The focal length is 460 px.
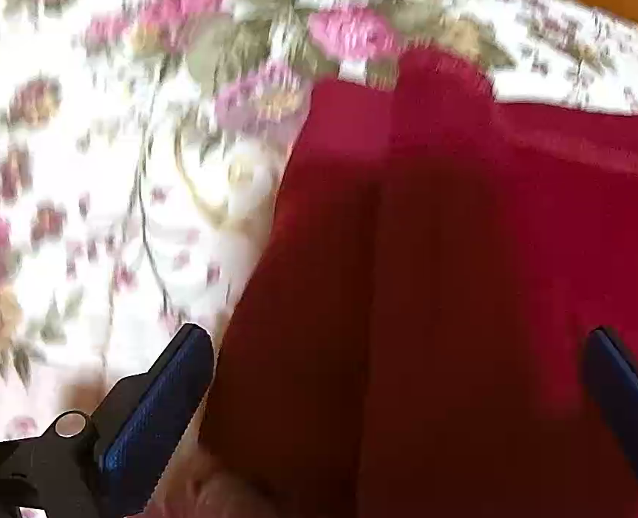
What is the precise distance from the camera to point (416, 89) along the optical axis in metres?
0.15

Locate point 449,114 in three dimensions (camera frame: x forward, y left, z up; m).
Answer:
(0.144, -0.044, 0.049)

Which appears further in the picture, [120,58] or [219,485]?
[120,58]

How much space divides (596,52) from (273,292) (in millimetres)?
302

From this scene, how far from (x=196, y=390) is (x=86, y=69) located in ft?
0.58

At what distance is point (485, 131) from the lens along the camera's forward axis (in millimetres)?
144

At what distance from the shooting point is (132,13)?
221 millimetres

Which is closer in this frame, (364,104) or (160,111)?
(364,104)

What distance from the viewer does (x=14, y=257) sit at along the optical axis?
0.14m

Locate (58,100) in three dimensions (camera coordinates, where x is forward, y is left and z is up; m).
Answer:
(0.182, 0.128, 0.069)

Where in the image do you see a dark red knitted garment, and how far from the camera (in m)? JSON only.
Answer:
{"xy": [620, 273], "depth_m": 0.144}

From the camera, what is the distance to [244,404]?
4.34 inches

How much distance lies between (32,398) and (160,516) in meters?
0.05

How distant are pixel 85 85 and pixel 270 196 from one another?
0.380ft

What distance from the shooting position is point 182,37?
0.21 metres

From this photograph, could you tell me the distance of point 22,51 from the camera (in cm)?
19.7

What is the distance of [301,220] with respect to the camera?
13.5 centimetres

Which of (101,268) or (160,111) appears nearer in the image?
(101,268)
